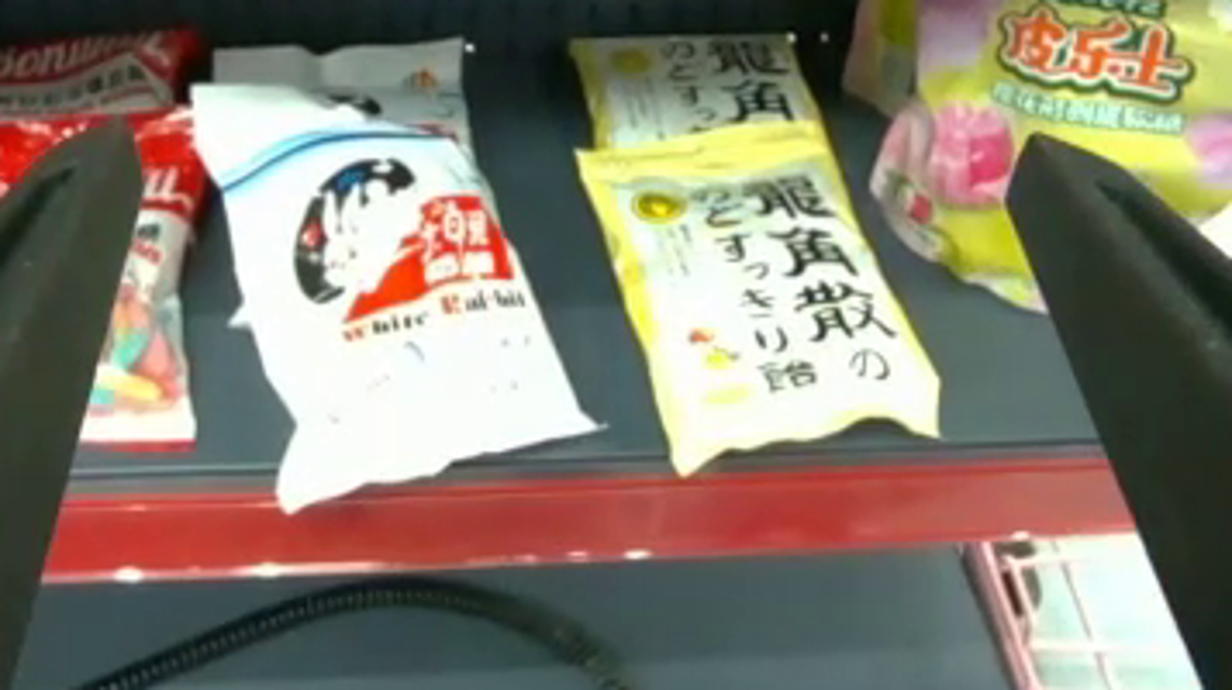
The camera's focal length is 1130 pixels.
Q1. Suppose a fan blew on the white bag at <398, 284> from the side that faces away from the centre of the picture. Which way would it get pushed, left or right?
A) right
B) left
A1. A

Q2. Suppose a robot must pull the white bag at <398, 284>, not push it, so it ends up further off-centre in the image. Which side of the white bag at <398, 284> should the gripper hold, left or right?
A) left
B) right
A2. A

